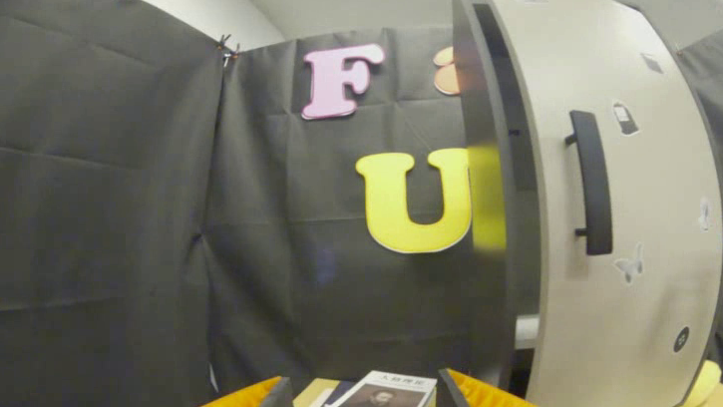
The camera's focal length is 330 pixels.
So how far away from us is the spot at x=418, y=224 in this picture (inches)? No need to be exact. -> 9
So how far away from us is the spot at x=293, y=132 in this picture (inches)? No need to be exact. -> 11
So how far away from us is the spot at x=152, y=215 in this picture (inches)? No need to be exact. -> 9
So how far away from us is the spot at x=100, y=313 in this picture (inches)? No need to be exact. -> 6
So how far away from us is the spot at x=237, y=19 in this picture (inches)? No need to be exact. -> 21
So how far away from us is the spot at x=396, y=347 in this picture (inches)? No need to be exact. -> 9
